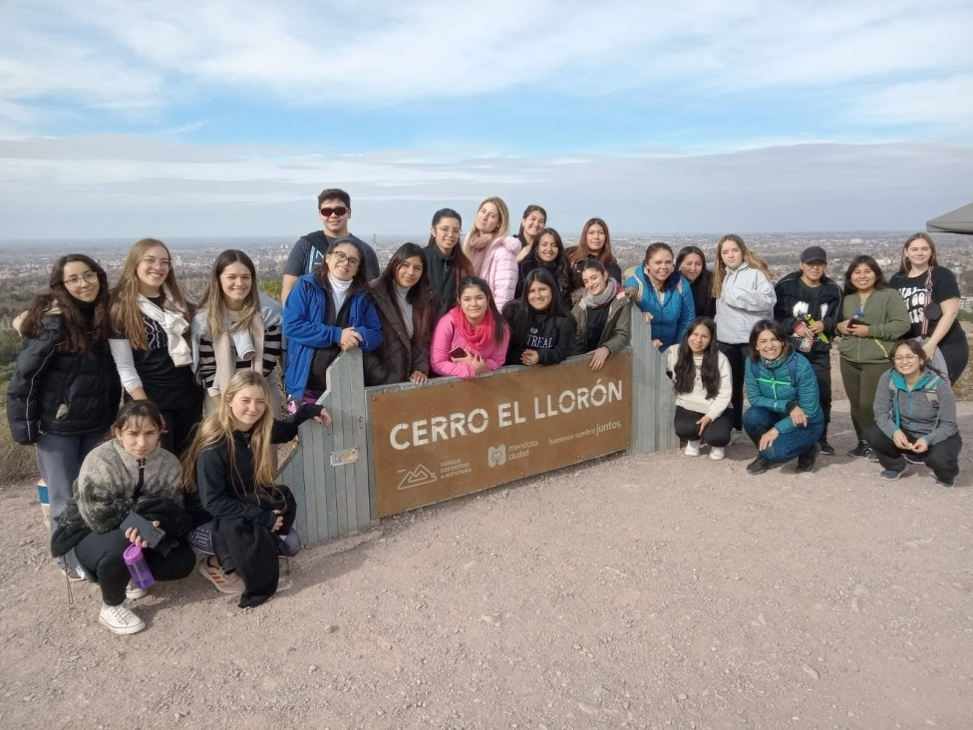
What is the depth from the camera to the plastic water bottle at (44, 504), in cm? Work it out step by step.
Edge pixels: (40, 478), (49, 529)
Real size across the line of sight ≈ 32.9 cm
Size in the image = √((49 − 40)² + (529 − 478)²) = 52 px
Focal length ≈ 740 px
Distance from the camera = focal length × real size / size in the image = 740 × 32.9 / 52 = 468.2 cm
